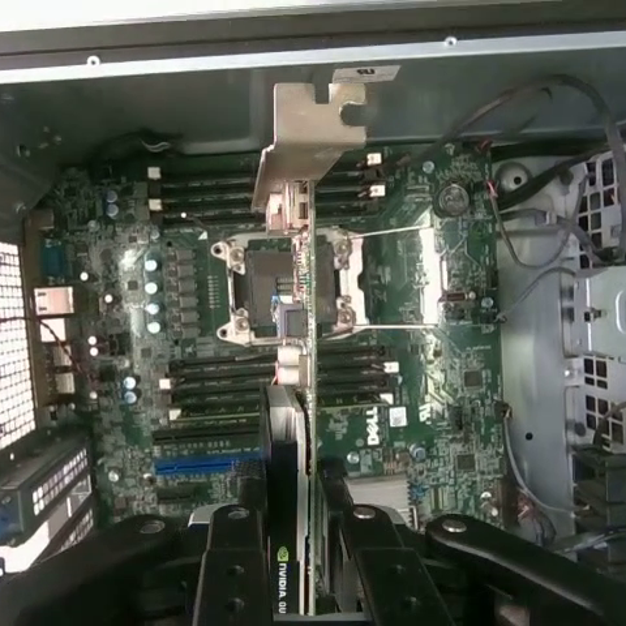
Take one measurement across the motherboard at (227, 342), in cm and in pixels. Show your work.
Actual size ≈ 30.5 cm
Edge pixels: (44, 347), (498, 335)
Size in the image = √((498 - 44)² + (347 - 335)²) = 454 px
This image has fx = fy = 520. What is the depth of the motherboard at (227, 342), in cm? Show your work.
Distance = focal length × actual size / size in the image = 520 × 30.5 / 454 = 34.9 cm
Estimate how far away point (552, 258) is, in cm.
33.6
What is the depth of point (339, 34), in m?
0.197
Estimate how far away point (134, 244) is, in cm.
34.5
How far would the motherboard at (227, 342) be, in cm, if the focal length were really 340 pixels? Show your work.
Distance = focal length × actual size / size in the image = 340 × 30.5 / 454 = 22.8 cm
